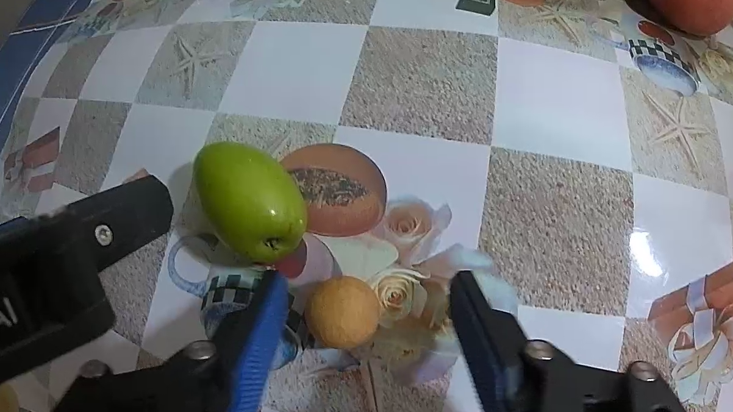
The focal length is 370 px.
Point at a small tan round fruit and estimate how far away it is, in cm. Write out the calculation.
Location: (344, 307)
Endpoints: (306, 320), (379, 306)
Span in the image = sqrt((379 - 306)^2 + (320 - 306)^2) = 74 px
Physical span ≈ 2.5 cm
Distance from the camera = focal length * physical span / span in the image = 370 * 2.5 / 74 = 12.5 cm
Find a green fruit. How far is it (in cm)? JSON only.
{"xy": [252, 202], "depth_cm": 12.3}
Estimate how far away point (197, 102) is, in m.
0.184
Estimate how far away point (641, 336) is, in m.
0.109
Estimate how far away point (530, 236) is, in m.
0.133
